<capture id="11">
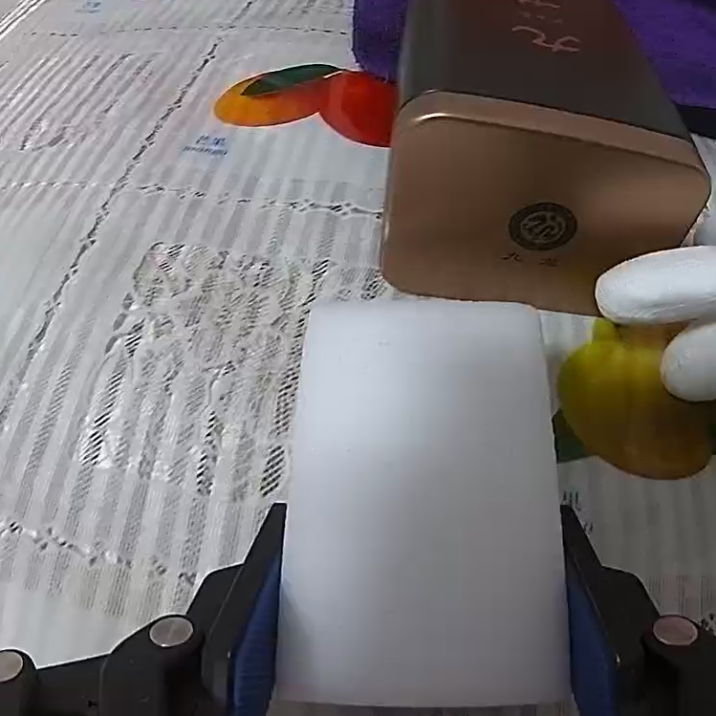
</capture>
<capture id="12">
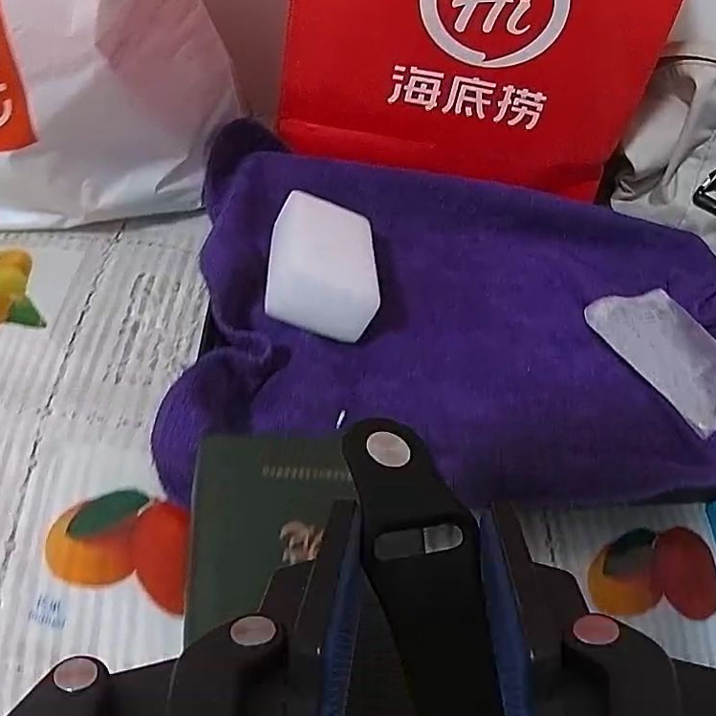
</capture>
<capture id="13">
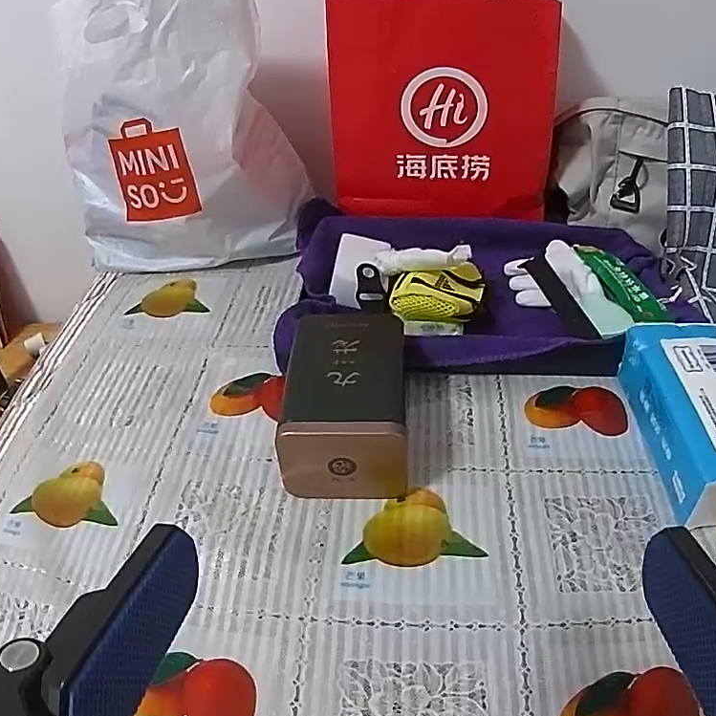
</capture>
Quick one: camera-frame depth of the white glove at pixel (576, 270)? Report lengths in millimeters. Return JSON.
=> {"answer_mm": 532}
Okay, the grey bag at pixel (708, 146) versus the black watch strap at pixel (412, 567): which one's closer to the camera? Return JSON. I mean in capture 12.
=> {"answer": "black watch strap"}
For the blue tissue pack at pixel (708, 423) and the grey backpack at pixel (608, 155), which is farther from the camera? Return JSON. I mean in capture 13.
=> {"answer": "grey backpack"}
